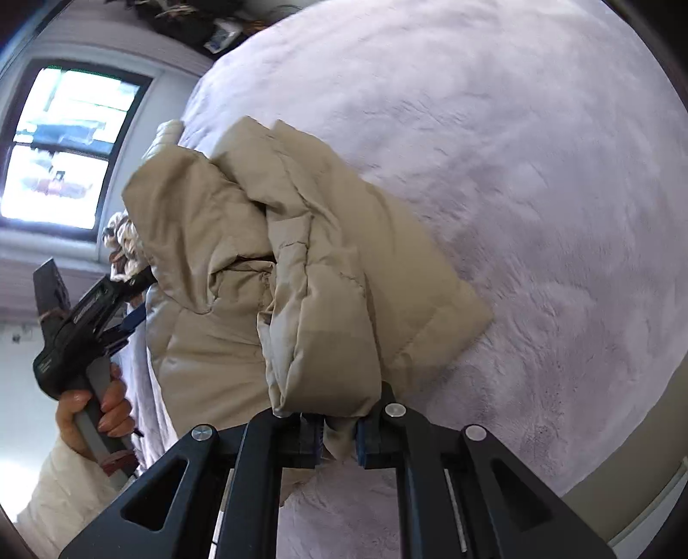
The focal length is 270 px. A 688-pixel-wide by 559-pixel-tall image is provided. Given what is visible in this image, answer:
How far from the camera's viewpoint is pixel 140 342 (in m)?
0.801

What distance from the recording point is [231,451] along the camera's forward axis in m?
0.063

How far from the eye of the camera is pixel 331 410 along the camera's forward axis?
0.083 metres

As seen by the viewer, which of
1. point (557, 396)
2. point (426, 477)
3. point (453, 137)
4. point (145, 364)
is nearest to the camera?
point (426, 477)

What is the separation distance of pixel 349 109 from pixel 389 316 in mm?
217

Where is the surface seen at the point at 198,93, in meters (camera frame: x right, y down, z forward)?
(-0.719, -1.033, 0.923)

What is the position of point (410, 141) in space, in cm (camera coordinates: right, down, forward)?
(5.4, -11.6, 17.1)

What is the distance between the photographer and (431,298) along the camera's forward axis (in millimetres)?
130

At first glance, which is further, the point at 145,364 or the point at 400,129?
the point at 145,364

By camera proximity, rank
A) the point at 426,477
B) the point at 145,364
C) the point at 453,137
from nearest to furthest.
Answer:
the point at 426,477
the point at 453,137
the point at 145,364

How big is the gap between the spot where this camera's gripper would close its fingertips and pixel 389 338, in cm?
2.9

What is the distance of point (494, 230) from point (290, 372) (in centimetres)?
12.5

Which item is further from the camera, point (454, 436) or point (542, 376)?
point (542, 376)

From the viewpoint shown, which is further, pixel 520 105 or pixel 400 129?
pixel 400 129

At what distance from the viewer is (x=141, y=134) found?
117.2cm

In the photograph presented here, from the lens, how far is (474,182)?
0.135 m

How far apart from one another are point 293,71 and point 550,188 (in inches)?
15.62

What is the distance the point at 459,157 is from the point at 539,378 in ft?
0.460

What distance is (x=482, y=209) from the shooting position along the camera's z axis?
0.426 ft

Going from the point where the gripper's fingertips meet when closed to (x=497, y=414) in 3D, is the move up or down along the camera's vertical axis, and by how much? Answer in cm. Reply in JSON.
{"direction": "down", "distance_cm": 2.7}

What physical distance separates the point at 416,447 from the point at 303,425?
3.7cm

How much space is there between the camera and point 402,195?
6.53 inches

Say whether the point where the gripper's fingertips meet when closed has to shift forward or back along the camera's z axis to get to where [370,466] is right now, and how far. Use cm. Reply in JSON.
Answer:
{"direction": "back", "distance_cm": 6.0}

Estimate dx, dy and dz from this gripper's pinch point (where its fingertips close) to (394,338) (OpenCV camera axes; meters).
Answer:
(0.028, -0.014, 0.002)

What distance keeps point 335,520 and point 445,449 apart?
182 millimetres

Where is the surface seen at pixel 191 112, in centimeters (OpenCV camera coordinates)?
(-68.4, -85.1, 87.8)

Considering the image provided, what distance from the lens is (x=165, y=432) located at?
0.664m
